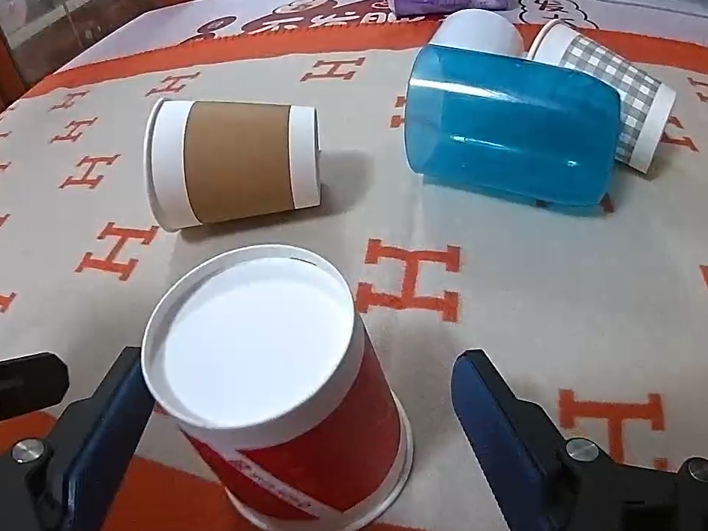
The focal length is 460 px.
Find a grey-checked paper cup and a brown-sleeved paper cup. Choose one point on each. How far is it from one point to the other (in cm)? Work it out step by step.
Grey-checked paper cup: pixel (639, 101), depth ≈ 19.1 cm
Brown-sleeved paper cup: pixel (230, 164), depth ≈ 22.3 cm
Gap in the image plane ≈ 21.9 cm
Depth gap = 22.3 - 19.1 = 3.2 cm
Straight-line distance = √(gap in the image plane² + depth gap²) = √(21.9² + 3.2²) = 22.1 cm
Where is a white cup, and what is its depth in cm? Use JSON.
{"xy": [478, 32], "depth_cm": 27.2}
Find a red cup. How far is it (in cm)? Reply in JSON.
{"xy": [283, 400], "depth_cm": 9.1}
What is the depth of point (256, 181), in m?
0.227
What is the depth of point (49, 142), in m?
0.436
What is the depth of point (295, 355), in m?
0.100
